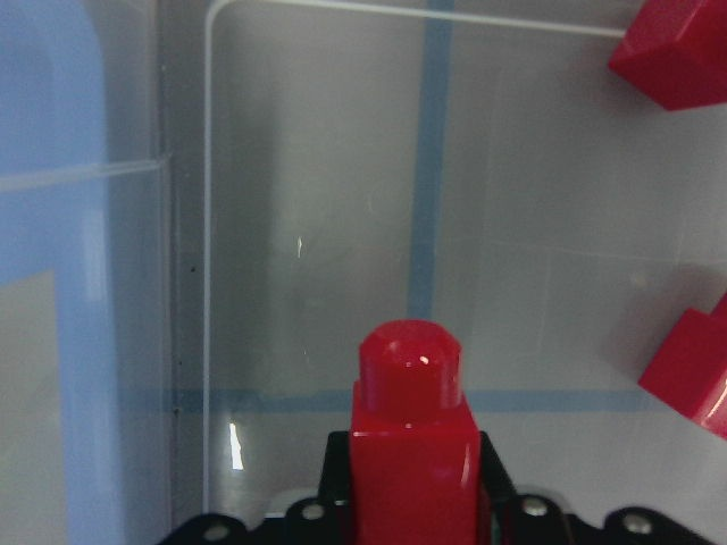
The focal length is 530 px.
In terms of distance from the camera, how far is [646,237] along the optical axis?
21.2 centimetres

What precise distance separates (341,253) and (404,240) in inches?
0.99

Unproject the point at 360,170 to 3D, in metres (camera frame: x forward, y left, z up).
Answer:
(0.196, 0.005, 0.037)

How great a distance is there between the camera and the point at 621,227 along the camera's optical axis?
21.0cm

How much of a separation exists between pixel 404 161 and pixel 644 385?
0.460 feet

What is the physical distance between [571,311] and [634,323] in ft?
0.09

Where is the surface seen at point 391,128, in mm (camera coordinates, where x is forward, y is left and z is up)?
(193, -7, 52)

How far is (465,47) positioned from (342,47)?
4.3 cm

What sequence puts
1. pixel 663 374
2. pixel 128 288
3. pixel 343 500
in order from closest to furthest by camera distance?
pixel 343 500 → pixel 128 288 → pixel 663 374

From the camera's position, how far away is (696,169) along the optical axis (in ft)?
0.68

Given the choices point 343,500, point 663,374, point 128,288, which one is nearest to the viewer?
point 343,500

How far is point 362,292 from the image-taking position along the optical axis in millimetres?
210

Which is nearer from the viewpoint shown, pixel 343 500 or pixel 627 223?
pixel 343 500

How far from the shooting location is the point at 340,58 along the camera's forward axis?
18.5 cm

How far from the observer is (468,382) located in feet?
0.74

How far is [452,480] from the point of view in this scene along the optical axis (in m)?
0.13

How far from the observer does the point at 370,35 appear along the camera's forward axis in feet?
0.60

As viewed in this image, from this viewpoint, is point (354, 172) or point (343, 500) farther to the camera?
point (354, 172)

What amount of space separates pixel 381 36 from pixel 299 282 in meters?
0.09

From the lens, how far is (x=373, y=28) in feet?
0.60

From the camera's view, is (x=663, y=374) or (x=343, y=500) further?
(x=663, y=374)

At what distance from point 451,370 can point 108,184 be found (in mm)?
126

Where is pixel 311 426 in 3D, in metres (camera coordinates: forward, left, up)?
(0.226, 0.026, -0.066)
